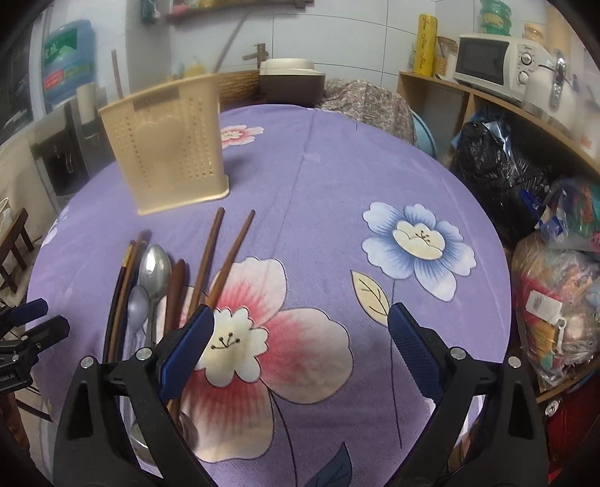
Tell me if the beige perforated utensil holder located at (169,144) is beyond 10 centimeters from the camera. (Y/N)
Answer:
Y
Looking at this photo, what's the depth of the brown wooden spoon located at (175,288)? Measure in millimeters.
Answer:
169
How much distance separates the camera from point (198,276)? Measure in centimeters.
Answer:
18.6
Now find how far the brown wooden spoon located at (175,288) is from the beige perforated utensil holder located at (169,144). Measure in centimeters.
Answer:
15.5
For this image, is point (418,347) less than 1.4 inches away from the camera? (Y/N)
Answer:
N
